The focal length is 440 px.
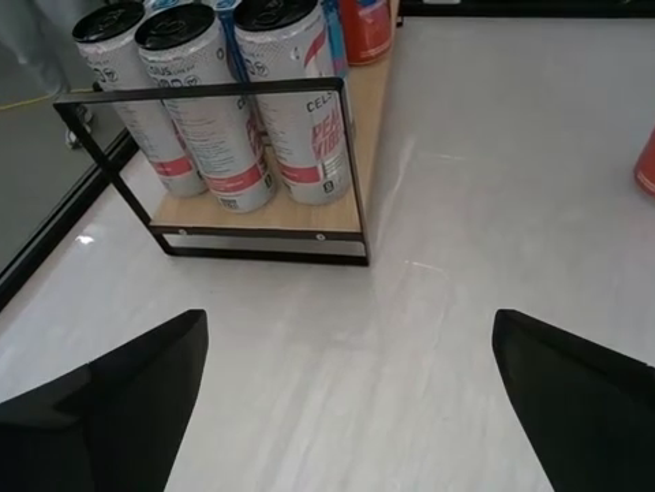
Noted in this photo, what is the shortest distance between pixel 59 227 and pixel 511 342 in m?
0.500

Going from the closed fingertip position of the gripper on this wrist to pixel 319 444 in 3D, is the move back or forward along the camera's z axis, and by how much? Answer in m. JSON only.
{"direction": "forward", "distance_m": 0.192}

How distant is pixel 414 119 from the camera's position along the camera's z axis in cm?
48.4

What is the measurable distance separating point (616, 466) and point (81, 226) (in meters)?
0.518

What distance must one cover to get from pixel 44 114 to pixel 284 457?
2806 millimetres

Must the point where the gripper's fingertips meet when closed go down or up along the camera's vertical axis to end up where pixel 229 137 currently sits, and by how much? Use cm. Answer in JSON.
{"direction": "up", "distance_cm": 9.8}

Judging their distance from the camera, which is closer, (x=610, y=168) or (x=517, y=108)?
(x=610, y=168)

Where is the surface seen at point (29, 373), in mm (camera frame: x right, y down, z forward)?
(-263, 113, 372)

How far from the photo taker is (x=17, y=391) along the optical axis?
0.364m

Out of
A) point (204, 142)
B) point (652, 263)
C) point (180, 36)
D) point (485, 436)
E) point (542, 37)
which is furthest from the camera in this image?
point (542, 37)

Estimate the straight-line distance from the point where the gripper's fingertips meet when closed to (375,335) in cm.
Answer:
24.1

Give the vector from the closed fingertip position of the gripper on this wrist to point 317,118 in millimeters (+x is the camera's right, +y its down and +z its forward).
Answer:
(-12, -107, 192)

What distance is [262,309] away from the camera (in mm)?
373

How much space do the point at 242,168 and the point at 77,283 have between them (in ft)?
0.740

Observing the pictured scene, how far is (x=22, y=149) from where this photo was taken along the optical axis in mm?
2259

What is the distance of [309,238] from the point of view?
1.201 feet

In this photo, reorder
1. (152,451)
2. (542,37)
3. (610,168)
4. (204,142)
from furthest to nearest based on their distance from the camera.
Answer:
1. (542,37)
2. (610,168)
3. (204,142)
4. (152,451)

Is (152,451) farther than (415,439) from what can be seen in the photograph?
No

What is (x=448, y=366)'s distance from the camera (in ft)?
1.052

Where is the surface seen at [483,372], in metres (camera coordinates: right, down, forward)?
(0.109, 0.089, 0.314)

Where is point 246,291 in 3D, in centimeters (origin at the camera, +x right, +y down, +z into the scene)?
(-7.2, 4.0, 38.8)

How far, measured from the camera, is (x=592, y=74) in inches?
18.92

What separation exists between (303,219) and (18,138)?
8.711 ft

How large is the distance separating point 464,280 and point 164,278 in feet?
0.884

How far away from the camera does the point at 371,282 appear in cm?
37.3

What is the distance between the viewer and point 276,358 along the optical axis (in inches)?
13.58

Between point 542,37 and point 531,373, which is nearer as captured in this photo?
point 531,373
